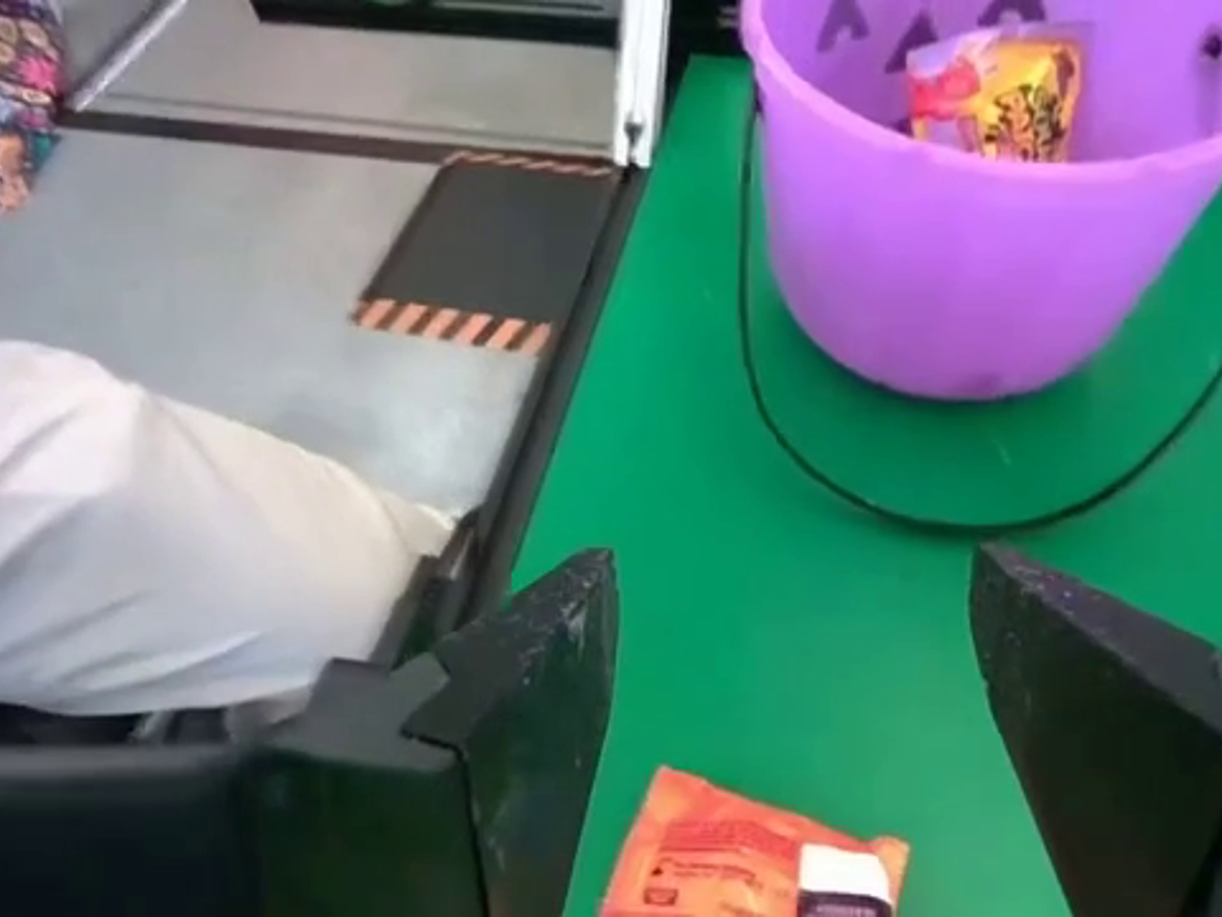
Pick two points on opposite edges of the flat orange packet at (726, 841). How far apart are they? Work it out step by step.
True span ≈ 8.5 cm
Endpoints: (625, 841), (905, 841)
Apparent span = 905 − 625 = 280 px
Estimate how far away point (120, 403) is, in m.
0.507
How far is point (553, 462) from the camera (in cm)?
33.6
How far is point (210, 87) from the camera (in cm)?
191.4
